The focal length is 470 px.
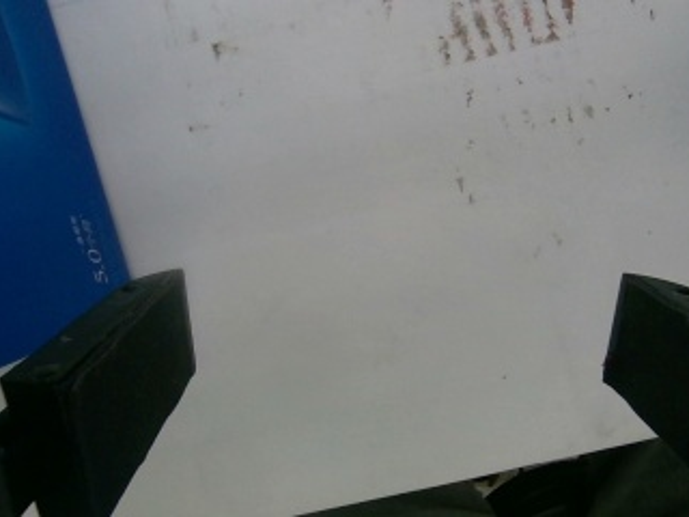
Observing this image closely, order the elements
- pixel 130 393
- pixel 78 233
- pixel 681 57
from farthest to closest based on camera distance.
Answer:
pixel 681 57 → pixel 78 233 → pixel 130 393

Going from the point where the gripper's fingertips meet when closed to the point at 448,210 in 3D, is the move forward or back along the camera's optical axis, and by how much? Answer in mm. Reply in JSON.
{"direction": "forward", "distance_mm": 134}

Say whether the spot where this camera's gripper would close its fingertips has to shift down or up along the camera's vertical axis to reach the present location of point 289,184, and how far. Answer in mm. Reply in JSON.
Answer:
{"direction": "up", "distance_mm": 47}

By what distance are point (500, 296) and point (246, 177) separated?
0.150 m

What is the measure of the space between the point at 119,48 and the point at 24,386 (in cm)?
23.5

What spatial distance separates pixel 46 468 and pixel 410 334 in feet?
0.680

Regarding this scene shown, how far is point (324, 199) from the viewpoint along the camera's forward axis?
248 mm

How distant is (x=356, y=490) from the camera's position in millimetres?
264

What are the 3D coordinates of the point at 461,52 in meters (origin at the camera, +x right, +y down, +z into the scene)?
(0.061, -0.106, 0.240)

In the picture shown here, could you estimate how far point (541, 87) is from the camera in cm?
24.1

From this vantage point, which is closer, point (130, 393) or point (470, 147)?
point (130, 393)

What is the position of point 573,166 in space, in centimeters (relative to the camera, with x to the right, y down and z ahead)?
(12.1, -4.8, 24.4)

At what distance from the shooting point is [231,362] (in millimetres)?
258

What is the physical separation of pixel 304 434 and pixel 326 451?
0.051 ft

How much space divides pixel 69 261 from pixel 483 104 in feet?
0.695

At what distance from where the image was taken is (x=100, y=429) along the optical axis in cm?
6.6

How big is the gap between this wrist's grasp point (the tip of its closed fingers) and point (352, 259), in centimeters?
13.8

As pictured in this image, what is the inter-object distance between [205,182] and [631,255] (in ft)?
0.760

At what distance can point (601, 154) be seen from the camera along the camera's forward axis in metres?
0.243

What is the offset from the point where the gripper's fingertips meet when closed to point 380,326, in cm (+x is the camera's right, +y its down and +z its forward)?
(0.8, 2.9, 14.1)

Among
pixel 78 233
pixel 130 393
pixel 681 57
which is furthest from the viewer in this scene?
pixel 681 57

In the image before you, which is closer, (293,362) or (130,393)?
(130,393)

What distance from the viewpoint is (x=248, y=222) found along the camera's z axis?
0.822 ft

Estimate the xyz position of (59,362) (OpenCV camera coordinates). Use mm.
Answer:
(-39, 14, 63)

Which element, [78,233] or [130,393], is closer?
[130,393]

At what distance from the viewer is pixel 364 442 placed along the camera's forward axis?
0.261 metres

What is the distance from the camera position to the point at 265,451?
0.263 meters
